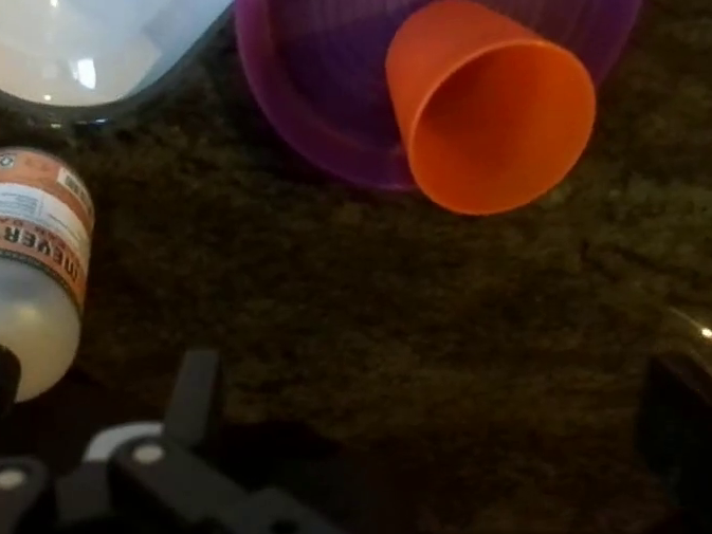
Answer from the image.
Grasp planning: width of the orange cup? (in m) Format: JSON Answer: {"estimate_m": 0.094}
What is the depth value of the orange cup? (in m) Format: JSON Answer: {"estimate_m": 0.364}
